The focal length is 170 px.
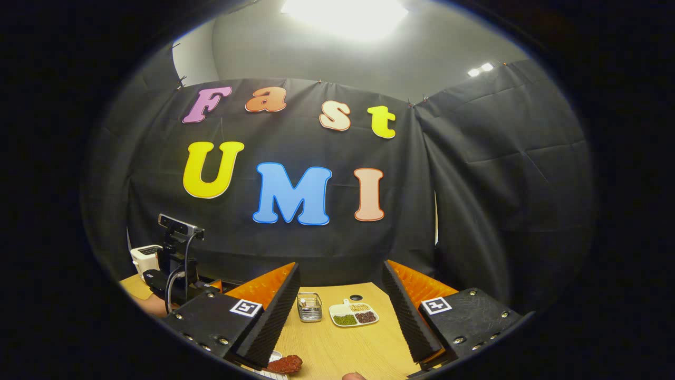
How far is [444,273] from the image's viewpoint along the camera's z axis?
73.0 centimetres

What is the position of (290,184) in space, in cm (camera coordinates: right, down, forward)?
(-21.1, -4.7, 71.6)

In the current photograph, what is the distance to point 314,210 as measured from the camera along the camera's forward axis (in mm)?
729

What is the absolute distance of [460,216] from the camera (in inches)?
28.09

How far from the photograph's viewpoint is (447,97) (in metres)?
0.891

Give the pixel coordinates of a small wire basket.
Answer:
[309, 306]

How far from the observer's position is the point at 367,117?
95.3 centimetres

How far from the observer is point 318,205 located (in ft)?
2.426

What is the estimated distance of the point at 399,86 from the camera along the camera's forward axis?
1.360 meters

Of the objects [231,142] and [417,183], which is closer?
[231,142]

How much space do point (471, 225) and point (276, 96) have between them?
4.320 ft

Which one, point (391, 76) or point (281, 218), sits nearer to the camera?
point (281, 218)

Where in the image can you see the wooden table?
[343, 348]

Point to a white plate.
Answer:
[266, 373]

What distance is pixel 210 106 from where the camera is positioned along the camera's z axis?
623 millimetres

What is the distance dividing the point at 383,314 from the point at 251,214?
666 mm

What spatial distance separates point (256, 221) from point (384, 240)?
620mm

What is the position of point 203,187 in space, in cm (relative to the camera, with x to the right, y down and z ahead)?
(-60.1, -3.1, 57.0)

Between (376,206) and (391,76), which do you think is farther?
(391,76)

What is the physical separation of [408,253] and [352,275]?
13.47 inches
